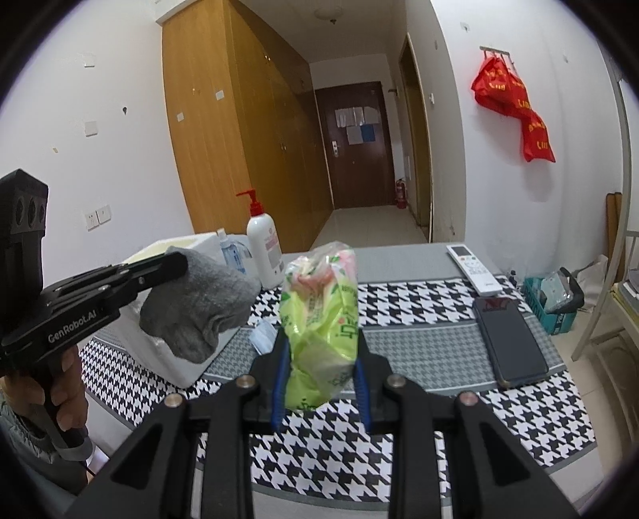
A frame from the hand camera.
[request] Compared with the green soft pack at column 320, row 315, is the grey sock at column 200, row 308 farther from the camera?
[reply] Yes.
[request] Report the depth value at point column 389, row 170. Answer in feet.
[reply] 11.5ft.
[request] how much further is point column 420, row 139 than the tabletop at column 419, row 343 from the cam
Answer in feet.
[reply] 6.3ft.
